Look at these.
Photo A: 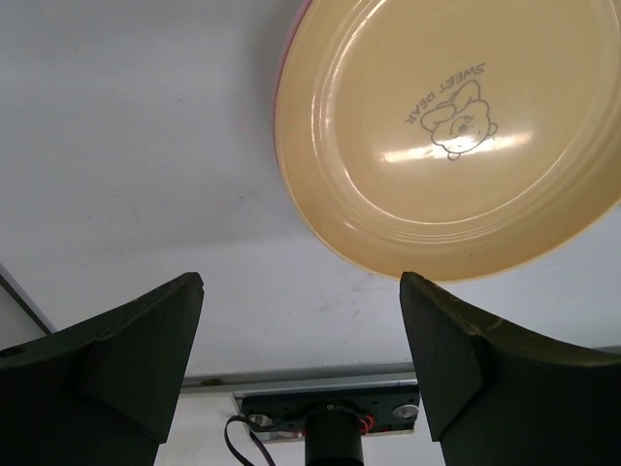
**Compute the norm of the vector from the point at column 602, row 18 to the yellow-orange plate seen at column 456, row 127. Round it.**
The distance of the point at column 602, row 18 from the yellow-orange plate seen at column 456, row 127 is about 0.08 m.

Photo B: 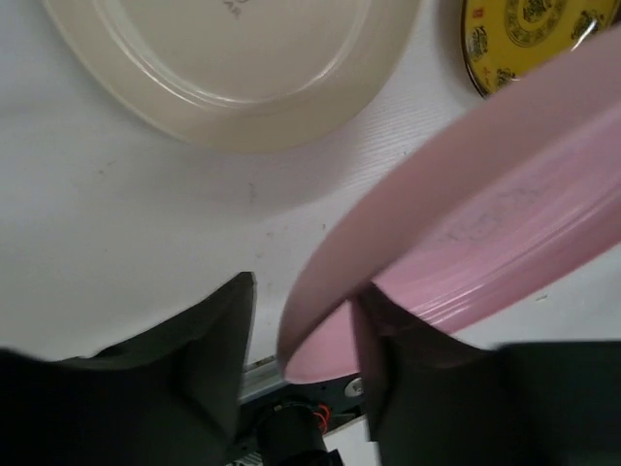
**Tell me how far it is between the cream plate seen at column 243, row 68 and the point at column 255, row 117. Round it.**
A straight line from the cream plate seen at column 243, row 68 to the point at column 255, row 117 would be 0.03 m long.

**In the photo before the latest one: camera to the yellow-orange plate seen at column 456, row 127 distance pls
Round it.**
The yellow-orange plate seen at column 456, row 127 is at a depth of 0.21 m.

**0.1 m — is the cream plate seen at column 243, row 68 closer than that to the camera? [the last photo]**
no

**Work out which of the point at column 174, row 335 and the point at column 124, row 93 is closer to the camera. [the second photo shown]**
Looking at the point at column 174, row 335 and the point at column 124, row 93, what sits nearer the lens is the point at column 174, row 335.

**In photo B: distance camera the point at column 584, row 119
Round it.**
The camera is separated from the point at column 584, row 119 by 0.08 m.

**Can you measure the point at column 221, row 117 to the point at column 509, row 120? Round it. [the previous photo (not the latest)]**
The real-world distance between the point at column 221, row 117 and the point at column 509, row 120 is approximately 0.16 m.

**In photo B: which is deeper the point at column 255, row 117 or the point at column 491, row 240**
Comparing the point at column 255, row 117 with the point at column 491, row 240, the object at greater depth is the point at column 255, row 117.

